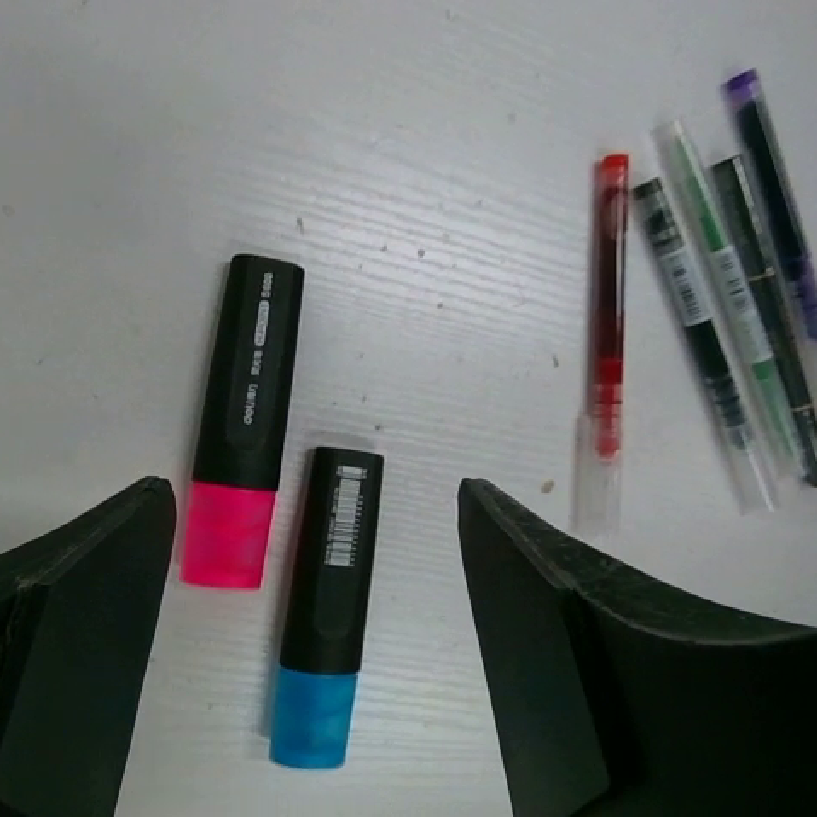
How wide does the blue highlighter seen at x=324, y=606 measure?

0.026 m

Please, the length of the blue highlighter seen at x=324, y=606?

0.105 m

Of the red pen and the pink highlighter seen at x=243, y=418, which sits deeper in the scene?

the red pen

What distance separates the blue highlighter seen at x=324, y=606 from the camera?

0.216 m

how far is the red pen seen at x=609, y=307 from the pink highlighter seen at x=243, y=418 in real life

0.144 m

